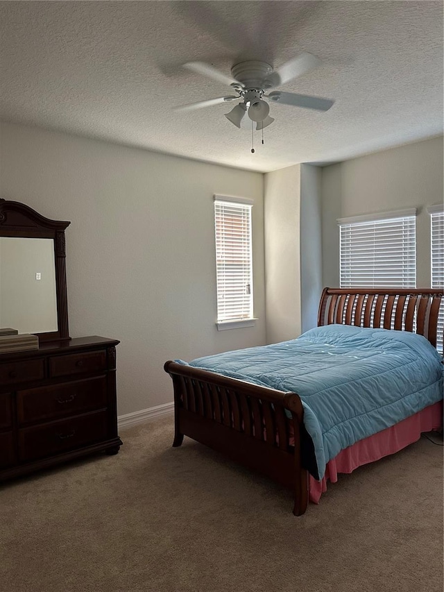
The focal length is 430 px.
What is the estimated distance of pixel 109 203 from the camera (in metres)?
4.02

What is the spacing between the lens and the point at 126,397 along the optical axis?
4.12m

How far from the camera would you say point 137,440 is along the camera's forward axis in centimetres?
375

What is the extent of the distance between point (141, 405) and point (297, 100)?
3.08 metres

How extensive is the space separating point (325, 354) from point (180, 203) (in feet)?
7.19

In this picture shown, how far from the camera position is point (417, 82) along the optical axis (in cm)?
285

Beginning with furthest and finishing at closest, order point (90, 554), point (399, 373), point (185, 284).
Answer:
point (185, 284) → point (399, 373) → point (90, 554)

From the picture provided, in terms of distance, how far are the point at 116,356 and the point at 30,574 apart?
214 centimetres

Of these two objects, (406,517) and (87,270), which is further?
(87,270)

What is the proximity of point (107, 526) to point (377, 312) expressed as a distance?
308 cm

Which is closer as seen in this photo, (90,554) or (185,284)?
(90,554)

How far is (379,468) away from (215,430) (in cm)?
121

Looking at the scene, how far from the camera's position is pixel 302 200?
4.95 metres

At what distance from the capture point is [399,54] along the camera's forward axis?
2.47 m

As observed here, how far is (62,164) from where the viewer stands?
146 inches

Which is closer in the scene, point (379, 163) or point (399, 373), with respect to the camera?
point (399, 373)

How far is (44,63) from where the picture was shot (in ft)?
8.10

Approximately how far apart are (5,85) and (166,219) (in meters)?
1.95

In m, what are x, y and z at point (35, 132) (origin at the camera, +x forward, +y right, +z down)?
(3.56, -1.56, -1.36)

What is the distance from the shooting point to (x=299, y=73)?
234 centimetres

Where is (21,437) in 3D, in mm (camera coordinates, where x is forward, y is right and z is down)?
(3004, -1409, 996)

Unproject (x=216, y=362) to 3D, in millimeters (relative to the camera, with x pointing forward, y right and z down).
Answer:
(3391, -41, 529)

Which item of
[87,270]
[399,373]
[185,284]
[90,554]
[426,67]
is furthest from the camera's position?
[185,284]
